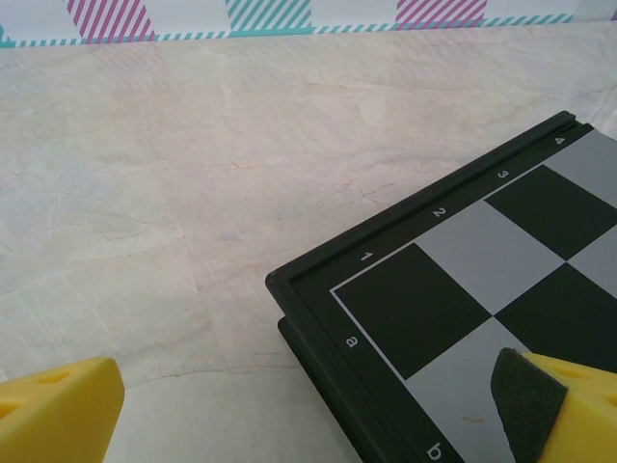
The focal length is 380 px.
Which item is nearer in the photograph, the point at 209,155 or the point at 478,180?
the point at 478,180

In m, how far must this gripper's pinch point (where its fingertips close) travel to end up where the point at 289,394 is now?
0.073

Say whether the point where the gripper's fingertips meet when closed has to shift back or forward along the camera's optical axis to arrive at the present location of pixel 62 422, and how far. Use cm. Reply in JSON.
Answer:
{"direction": "back", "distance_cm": 2.1}

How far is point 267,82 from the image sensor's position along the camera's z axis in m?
0.317

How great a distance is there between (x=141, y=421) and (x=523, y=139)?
217 mm

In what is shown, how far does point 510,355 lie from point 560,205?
0.103 metres

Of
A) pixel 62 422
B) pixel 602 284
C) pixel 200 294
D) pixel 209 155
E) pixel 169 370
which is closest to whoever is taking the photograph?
pixel 62 422

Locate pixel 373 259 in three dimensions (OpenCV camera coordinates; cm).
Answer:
(2.7, 1.1, 14.9)

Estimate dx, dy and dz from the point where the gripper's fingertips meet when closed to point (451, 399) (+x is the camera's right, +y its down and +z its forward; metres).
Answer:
(0.043, 0.015, 0.021)

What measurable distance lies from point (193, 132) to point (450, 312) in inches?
8.82

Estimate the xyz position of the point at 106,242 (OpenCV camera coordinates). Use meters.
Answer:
(-0.115, 0.006, 0.219)

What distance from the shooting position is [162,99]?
1.025ft

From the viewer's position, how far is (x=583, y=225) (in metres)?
0.152

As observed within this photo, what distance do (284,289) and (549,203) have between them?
0.389ft

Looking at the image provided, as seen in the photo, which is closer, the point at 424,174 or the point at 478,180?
the point at 478,180

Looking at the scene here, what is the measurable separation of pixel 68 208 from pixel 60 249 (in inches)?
1.31

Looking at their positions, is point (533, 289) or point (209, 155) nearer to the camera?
point (533, 289)

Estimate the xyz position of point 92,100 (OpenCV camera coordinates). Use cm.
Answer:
(-18.1, -11.3, 32.1)

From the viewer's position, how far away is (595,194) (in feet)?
0.531

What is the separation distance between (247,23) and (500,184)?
1.113 feet

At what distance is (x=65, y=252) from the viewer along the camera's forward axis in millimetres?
217

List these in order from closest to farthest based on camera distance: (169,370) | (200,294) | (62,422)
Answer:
(62,422)
(169,370)
(200,294)

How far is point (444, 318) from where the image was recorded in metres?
0.131

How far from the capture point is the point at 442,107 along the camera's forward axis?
0.277 metres

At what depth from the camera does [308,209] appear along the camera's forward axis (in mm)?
223

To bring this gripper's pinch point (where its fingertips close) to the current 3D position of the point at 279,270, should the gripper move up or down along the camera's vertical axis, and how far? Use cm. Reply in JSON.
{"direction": "up", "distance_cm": 2.1}

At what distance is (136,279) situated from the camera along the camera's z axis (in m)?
0.201
